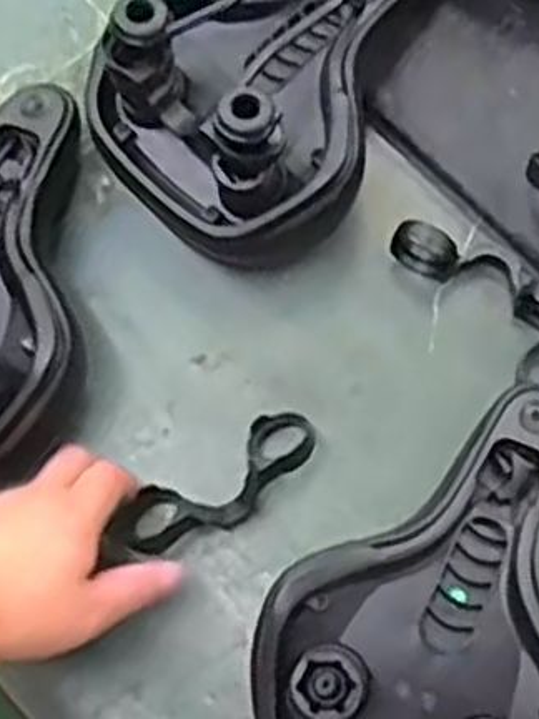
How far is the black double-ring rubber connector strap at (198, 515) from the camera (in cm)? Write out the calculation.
Endpoints: (98, 561), (315, 430)
Actual span ≈ 15.2 cm
Span in the image = √((315 − 98)² + (561 − 430)²) = 253 px
Focal length ≈ 1100 px
Distance = focal length × actual span ÷ span in the image = 1100 × 15.2 ÷ 253 = 66.1 cm
